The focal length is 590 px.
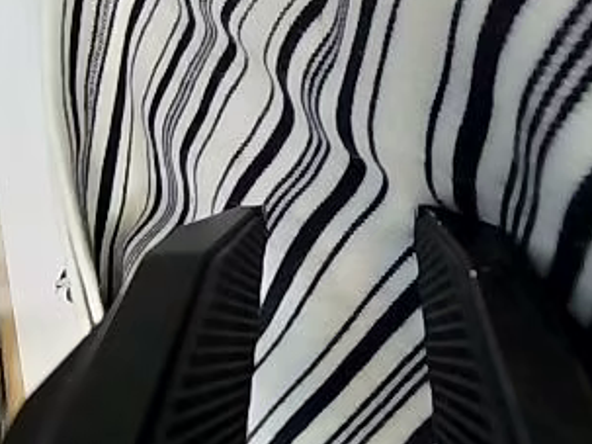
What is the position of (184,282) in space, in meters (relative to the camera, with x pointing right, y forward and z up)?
(-0.012, 0.068, -0.007)

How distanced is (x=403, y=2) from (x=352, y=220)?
4.1cm

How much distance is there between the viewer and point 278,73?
0.413 feet

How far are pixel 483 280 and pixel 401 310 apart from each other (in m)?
0.038

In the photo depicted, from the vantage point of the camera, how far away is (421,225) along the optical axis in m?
0.093

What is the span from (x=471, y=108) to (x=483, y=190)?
12mm

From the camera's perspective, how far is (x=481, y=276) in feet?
0.232

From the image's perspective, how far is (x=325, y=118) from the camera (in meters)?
0.114

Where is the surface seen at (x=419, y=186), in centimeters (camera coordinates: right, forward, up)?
(2.1, 9.8, 0.6)

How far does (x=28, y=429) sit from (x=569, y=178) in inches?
2.57

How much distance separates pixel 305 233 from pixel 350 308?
0.018 meters

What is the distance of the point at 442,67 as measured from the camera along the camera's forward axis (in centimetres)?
8.8

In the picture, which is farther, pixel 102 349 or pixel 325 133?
pixel 325 133

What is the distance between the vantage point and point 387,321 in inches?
4.35

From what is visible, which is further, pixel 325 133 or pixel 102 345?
pixel 325 133

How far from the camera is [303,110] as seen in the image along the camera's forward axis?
0.120 m

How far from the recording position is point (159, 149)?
0.586 ft

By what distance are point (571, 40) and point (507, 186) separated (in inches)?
0.87

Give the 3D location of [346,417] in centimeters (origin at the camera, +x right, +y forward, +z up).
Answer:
(1.0, 12.1, -3.9)

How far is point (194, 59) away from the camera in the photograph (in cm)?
15.5
